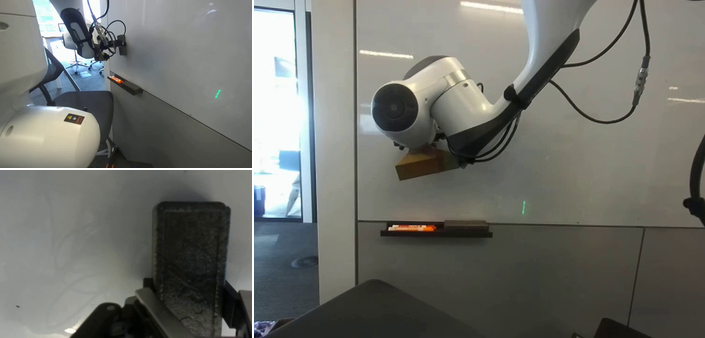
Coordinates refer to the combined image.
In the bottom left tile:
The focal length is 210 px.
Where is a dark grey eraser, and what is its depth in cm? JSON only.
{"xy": [191, 248], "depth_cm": 13.6}
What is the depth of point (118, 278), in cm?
17.8
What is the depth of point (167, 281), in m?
0.140
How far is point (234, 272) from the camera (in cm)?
17.9
